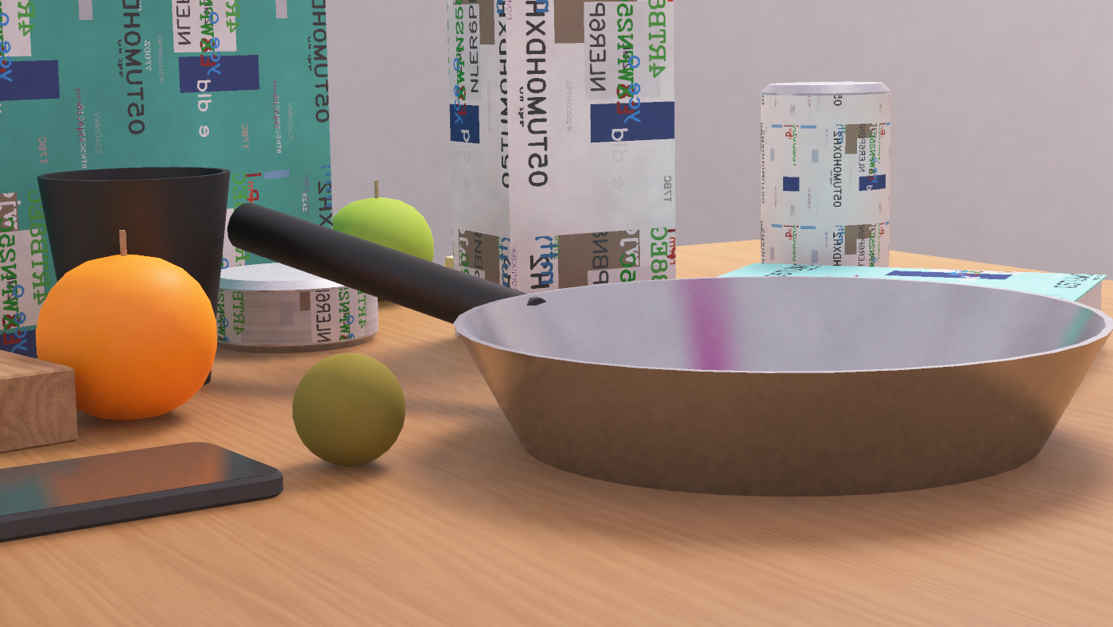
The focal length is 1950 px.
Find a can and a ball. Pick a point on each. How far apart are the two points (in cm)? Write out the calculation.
Can: at (825, 173), depth ~ 97.6 cm
Ball: at (348, 409), depth ~ 66.9 cm
Difference across the image ~ 23.0 cm
Depth difference = 97.6 - 66.9 = 30.7 cm
Total distance = sqrt(difference across the image**2 + depth difference**2) = sqrt(23.0**2 + 30.7**2) = 38.4 cm
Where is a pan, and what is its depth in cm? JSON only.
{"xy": [741, 332], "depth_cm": 82.8}
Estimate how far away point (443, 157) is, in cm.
472.4
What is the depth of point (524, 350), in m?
0.77
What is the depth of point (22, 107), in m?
0.92
